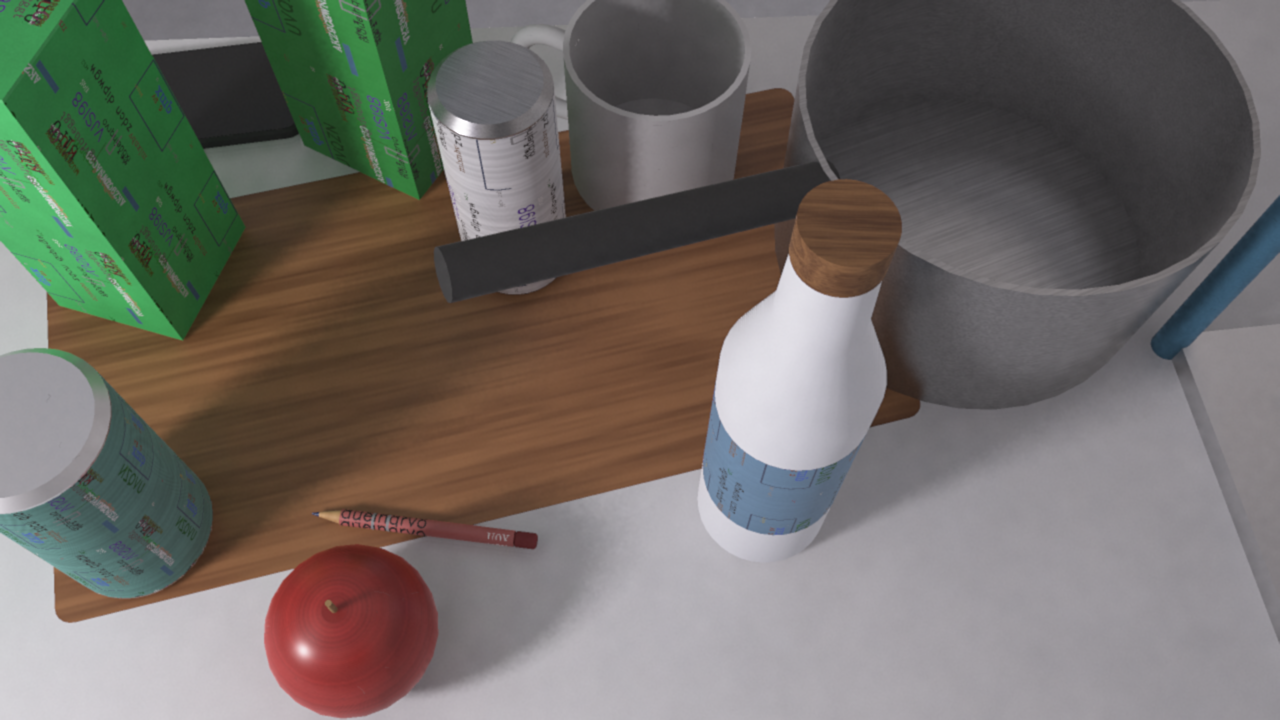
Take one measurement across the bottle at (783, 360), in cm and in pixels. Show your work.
Actual size ≈ 5.7 cm
Edge pixels: (728, 334), (878, 406)
Size in pixels = sqrt((878 - 728)^2 + (406 - 334)^2) = 166 px
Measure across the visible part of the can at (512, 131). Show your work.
Actual size ≈ 5.1 cm
Edge pixels: (439, 148), (556, 121)
Size in pixels = sqrt((556 - 439)^2 + (148 - 121)^2) = 120 px
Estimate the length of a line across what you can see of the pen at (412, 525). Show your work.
Actual size ≈ 10.5 cm
Edge pixels: (312, 513), (537, 541)
Size in pixels = sqrt((537 - 312)^2 + (541 - 513)^2) = 227 px
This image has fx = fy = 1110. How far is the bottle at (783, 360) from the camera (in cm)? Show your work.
Depth = focal length * actual size / size in pixels = 1110 * 5.7 / 166 = 38.1 cm
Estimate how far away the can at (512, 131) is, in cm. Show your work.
Depth = focal length * actual size / size in pixels = 1110 * 5.1 / 120 = 47.2 cm
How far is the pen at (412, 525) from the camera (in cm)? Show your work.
Depth = focal length * actual size / size in pixels = 1110 * 10.5 / 227 = 51.3 cm
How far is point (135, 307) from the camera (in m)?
0.53
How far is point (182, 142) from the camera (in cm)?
50.9
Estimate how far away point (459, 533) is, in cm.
50.4
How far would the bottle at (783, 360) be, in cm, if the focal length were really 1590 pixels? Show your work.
Depth = focal length * actual size / size in pixels = 1590 * 5.7 / 166 = 54.6 cm
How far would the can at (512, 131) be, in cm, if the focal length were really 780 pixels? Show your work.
Depth = focal length * actual size / size in pixels = 780 * 5.1 / 120 = 33.1 cm
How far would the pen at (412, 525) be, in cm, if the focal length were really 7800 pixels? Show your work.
Depth = focal length * actual size / size in pixels = 7800 * 10.5 / 227 = 360.8 cm
